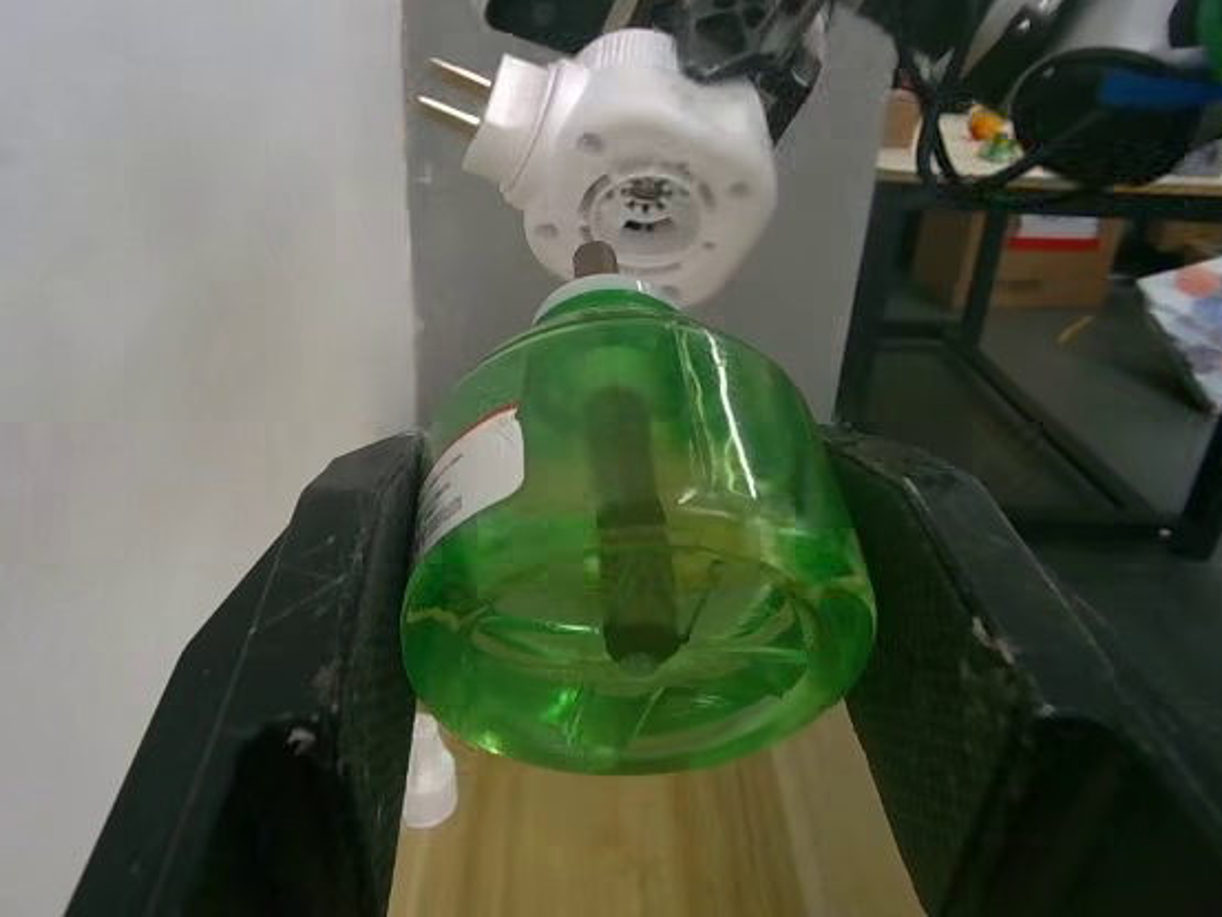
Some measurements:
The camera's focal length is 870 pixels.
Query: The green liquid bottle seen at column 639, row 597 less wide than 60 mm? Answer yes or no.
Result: yes
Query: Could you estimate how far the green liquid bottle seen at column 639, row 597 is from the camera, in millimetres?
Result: Close to 71 mm.
